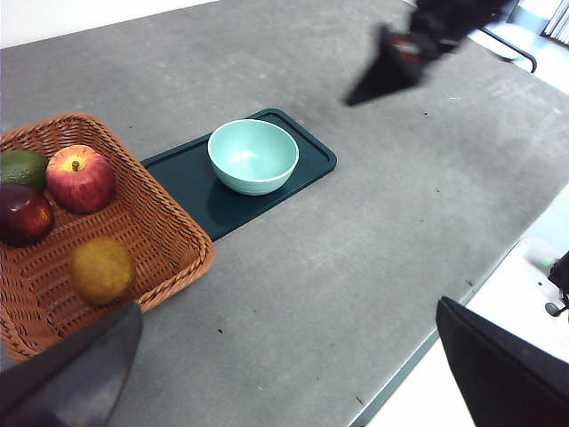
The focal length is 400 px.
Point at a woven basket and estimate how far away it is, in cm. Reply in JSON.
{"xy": [170, 241], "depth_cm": 45.4}
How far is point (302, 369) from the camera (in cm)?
41.8
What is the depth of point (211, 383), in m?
0.396
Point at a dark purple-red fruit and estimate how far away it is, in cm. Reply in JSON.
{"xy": [24, 214], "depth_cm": 41.6}
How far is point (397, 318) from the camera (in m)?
0.473
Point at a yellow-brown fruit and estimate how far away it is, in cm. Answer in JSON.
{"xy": [103, 269], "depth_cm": 39.4}
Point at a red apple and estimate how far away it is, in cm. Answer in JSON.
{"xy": [81, 176], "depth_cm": 43.8}
